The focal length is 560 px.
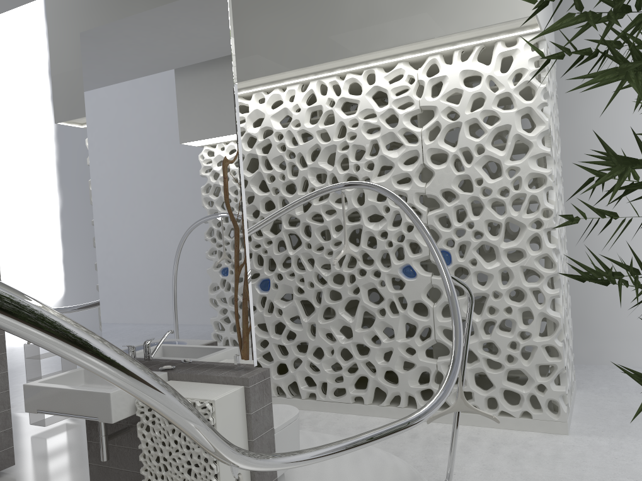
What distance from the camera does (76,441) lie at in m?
4.51

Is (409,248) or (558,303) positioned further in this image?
(409,248)

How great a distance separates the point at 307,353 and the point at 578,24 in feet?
15.3

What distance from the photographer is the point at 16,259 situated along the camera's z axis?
10.8 metres

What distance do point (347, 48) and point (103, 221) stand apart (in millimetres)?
2438

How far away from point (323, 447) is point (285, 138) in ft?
11.9

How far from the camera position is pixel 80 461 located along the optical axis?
4066 millimetres

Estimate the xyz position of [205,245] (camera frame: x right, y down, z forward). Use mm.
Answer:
(-625, 25, 3012)

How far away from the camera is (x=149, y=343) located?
3229 mm

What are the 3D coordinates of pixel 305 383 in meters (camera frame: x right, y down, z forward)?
(-0.15, 1.38, 5.41)

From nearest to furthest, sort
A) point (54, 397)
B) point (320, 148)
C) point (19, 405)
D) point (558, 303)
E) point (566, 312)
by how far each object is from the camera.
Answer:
point (54, 397) < point (558, 303) < point (566, 312) < point (320, 148) < point (19, 405)

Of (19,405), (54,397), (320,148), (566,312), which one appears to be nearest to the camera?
(54,397)

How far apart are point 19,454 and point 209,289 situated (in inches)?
101

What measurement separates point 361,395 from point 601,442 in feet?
6.43

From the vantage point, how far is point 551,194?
14.7 ft

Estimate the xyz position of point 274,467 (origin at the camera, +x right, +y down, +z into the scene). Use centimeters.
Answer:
(-16, 79, 194)

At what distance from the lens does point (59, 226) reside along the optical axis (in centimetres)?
1022

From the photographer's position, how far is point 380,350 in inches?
197

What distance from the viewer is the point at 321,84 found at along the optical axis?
5.19 metres

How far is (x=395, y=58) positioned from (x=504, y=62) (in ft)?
3.46

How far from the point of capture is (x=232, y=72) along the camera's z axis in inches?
113

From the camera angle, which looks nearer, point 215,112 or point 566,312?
point 215,112

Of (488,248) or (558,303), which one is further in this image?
(488,248)
